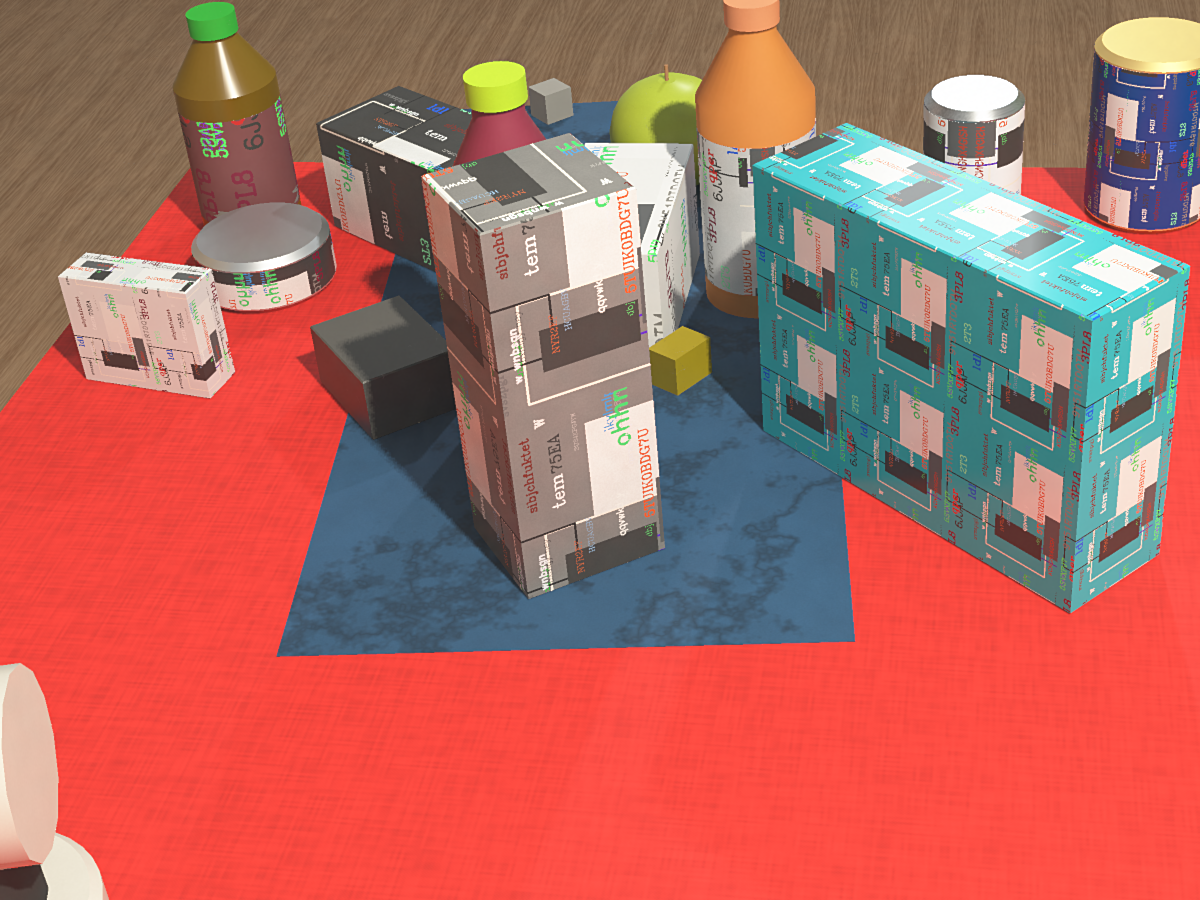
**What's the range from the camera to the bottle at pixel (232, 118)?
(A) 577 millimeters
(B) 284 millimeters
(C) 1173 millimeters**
C

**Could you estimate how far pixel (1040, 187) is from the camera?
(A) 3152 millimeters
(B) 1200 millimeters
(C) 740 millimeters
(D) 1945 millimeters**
B

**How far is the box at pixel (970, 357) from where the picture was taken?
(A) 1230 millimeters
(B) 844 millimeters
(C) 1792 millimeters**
B

